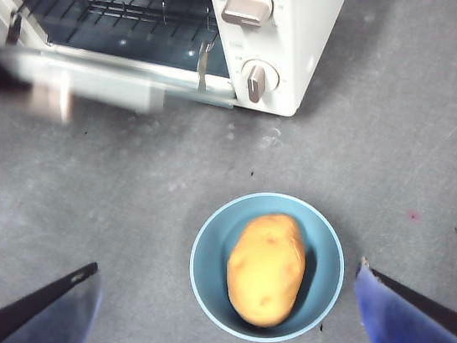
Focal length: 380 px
[INFO] farther item, the oven rack located at 146,16 vs the potato located at 267,269: the oven rack
